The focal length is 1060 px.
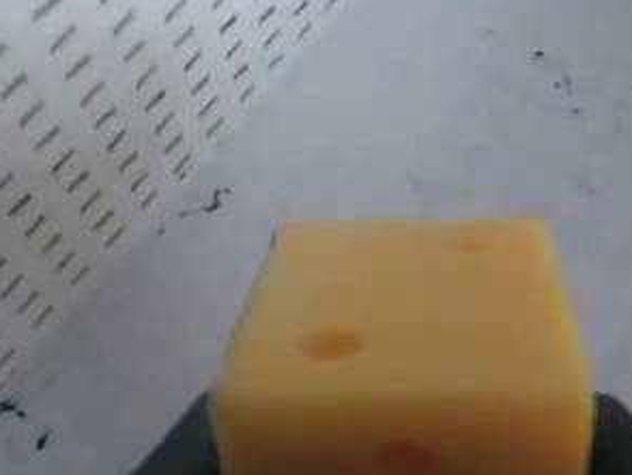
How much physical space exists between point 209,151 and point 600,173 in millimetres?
76

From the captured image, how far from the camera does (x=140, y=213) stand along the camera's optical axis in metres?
0.202

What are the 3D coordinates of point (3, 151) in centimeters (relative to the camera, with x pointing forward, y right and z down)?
(16.2, -4.6, -1.3)

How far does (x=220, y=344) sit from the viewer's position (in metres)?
0.193

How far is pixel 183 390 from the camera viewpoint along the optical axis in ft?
0.624

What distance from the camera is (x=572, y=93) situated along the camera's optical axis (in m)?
0.209

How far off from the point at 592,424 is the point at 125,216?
11.9 cm

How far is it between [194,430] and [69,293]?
9.8cm

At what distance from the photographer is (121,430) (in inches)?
7.42

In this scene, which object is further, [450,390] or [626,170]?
[626,170]

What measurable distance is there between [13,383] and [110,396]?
1.7cm

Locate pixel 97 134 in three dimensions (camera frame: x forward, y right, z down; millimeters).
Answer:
(179, -36, -17)

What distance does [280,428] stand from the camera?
0.094 m

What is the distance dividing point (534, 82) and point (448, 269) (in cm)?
10.8

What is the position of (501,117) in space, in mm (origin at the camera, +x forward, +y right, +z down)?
(208, 37, -24)

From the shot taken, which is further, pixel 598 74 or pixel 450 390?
pixel 598 74

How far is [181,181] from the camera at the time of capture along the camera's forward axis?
206 mm

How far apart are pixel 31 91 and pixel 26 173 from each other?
17mm

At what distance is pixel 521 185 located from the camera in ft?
0.664

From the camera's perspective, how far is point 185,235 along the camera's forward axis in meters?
0.202
